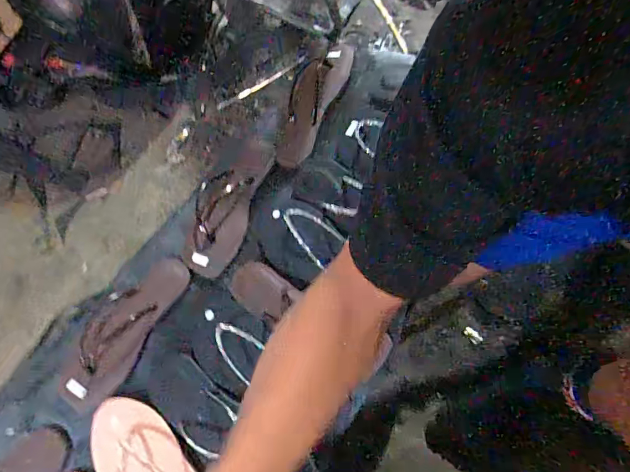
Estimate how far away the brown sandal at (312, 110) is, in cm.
76.1
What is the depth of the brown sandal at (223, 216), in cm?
70.7
